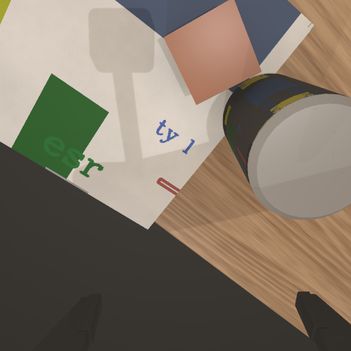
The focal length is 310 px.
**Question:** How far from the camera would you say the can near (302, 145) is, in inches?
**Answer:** 6.4 inches

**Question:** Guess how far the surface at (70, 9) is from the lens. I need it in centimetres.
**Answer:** 23.3 centimetres

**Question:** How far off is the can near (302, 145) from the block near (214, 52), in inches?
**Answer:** 3.4 inches

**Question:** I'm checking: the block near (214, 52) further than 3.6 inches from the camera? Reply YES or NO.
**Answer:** YES

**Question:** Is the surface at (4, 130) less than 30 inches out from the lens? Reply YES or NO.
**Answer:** YES

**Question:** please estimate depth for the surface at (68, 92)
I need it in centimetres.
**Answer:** 25.8 centimetres

